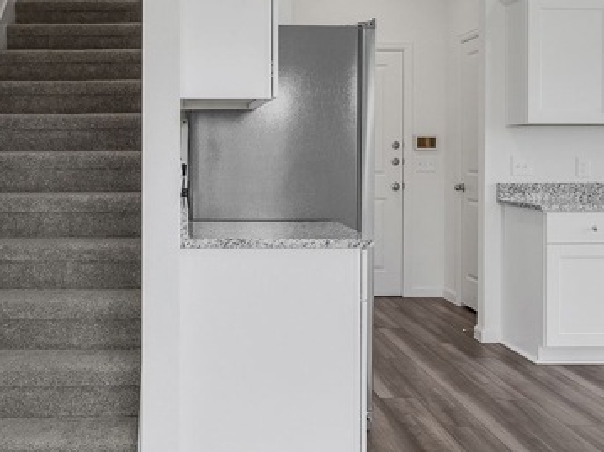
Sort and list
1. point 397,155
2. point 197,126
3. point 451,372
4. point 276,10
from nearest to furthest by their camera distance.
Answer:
point 276,10 → point 197,126 → point 451,372 → point 397,155

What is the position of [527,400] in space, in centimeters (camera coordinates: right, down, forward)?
(106, 83, 427)

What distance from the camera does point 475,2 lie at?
628 centimetres

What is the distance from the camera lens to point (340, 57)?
380 centimetres

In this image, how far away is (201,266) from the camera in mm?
2751

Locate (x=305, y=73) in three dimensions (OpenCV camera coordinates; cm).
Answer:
(0, -69, 378)

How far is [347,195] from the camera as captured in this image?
12.6ft

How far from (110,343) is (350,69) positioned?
162 centimetres

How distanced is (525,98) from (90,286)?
3.06 m

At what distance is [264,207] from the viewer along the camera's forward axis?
3790mm

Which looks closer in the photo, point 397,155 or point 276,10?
point 276,10

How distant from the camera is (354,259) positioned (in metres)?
2.82

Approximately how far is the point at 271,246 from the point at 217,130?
3.64ft

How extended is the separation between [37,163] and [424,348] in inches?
104

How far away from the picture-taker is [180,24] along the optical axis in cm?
281

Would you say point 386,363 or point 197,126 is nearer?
point 197,126

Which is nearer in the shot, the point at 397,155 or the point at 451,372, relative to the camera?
the point at 451,372

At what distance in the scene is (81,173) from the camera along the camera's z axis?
392cm

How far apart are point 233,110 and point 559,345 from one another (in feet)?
8.24

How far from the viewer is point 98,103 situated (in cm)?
440

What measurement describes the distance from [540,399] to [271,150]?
1820 millimetres

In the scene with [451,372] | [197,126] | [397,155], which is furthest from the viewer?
[397,155]

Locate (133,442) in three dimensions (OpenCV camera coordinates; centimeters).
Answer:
(-56, 72, 279)
